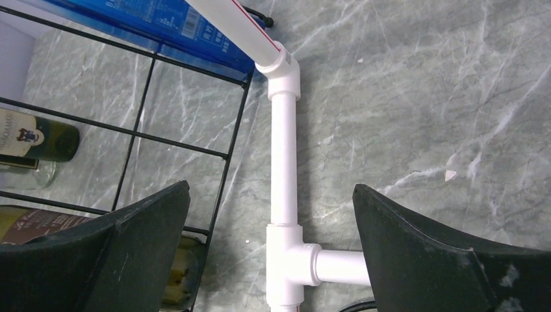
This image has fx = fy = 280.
Operator: Distance from the jaw tips to the blue bottle seen at <159, 24> along the approach axis? Answer in a sentence.
Robot: Moving straight along its axis, the tool tip reaches the level of the blue bottle seen at <159, 24> after 18.3 cm.
Operator: Exercise: find the lateral displacement from the fingertips to the blue bottle seen at <159, 24>. Answer in a sentence.
Robot: The side offset from the fingertips to the blue bottle seen at <159, 24> works out to 11.0 cm to the left.
